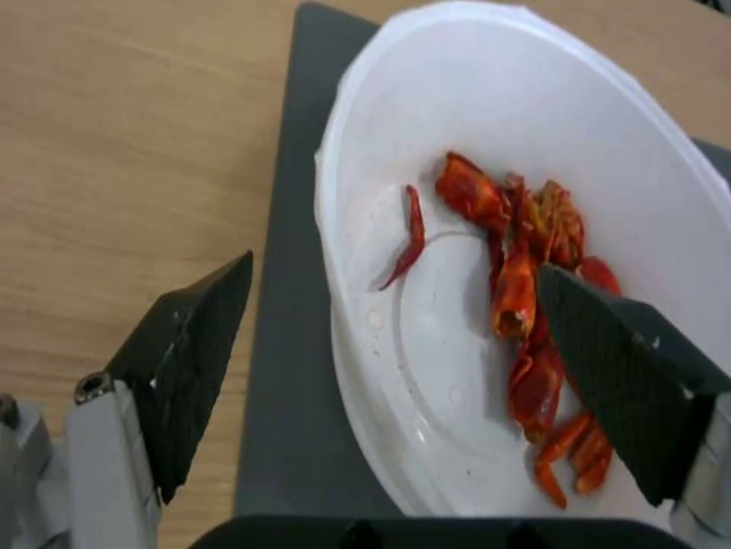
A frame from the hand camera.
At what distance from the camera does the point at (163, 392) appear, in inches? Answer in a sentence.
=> The depth of the point at (163, 392) is 3.1 inches.
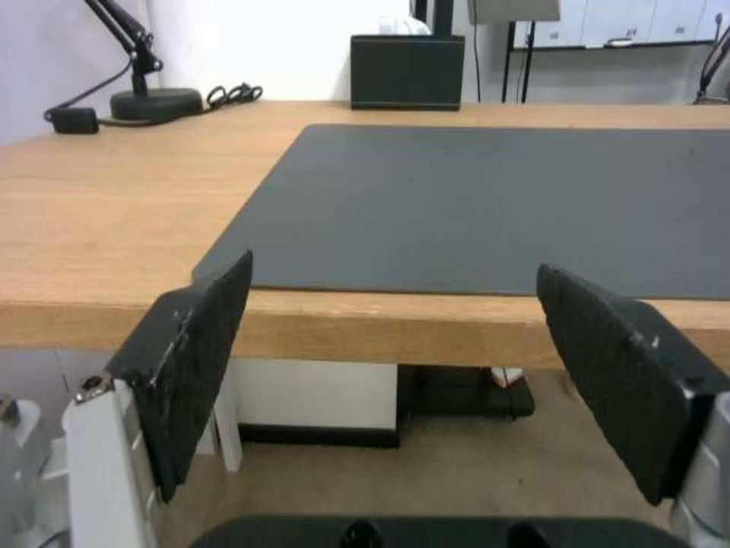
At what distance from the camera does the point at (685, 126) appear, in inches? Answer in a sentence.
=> The depth of the point at (685, 126) is 20.5 inches.
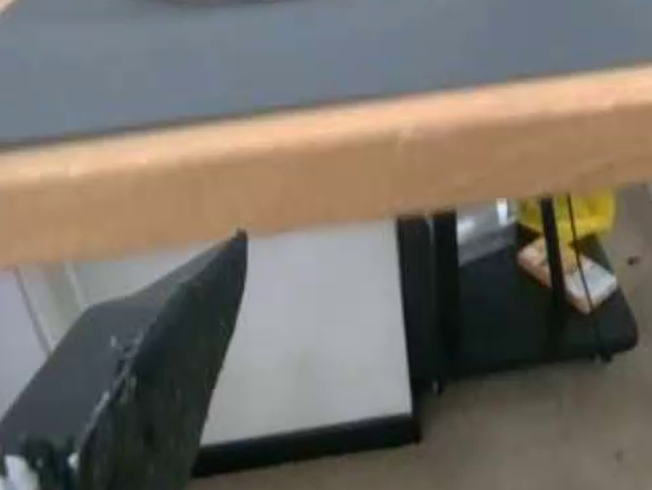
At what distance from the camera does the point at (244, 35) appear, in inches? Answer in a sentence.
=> The depth of the point at (244, 35) is 10.7 inches.
